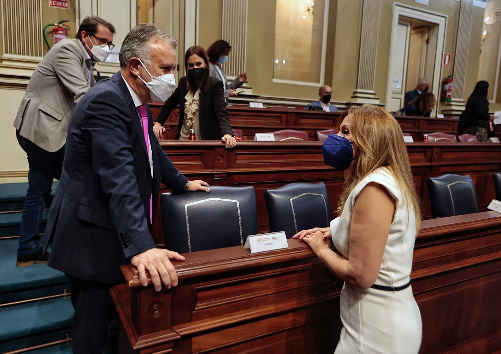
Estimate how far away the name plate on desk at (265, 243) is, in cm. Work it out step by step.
Opposite edges: (243, 246), (287, 239)
Real span ≈ 13.5 cm
Span in the image = √((287 - 243)² + (246 - 239)²) = 45 px
Focal length ≈ 370 px
Distance = focal length · real span / span in the image = 370 · 13.5 / 45 = 111.0 cm
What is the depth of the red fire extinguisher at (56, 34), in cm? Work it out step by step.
Opposite edges: (49, 23), (49, 49)
Real span ≈ 29.4 cm
Span in the image = 49 - 23 = 26 px
Distance = focal length · real span / span in the image = 370 · 29.4 / 26 = 418.4 cm
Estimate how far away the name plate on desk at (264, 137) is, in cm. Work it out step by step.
Opposite edges: (254, 137), (274, 137)
Real span ≈ 15.9 cm
Span in the image = 274 - 254 = 20 px
Distance = focal length · real span / span in the image = 370 · 15.9 / 20 = 294.1 cm
